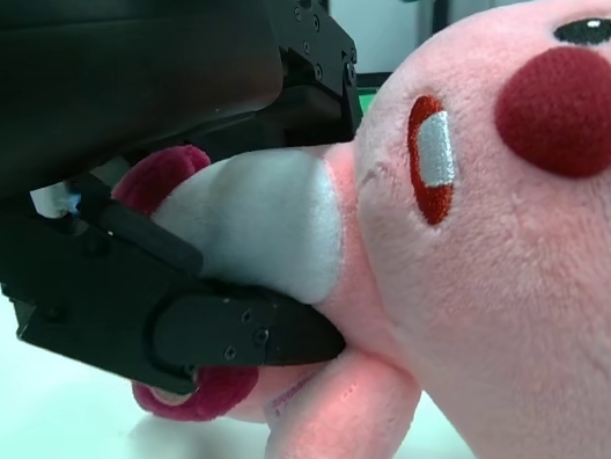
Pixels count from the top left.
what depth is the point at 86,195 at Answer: roughly 8.0 cm
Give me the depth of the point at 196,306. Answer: roughly 9.1 cm
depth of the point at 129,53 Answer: roughly 6.5 cm
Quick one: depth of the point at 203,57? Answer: roughly 7.4 cm
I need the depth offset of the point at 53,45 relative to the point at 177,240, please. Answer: roughly -3.3 cm
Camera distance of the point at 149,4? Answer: roughly 6.7 cm
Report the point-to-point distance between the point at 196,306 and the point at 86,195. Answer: roughly 3.0 cm
